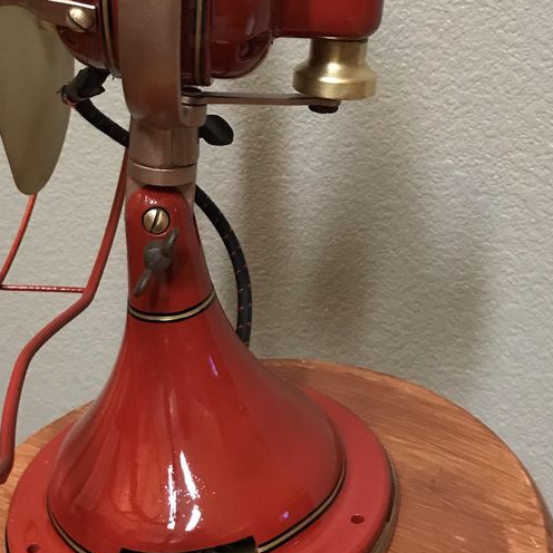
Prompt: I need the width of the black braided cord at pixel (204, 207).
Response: 8 mm

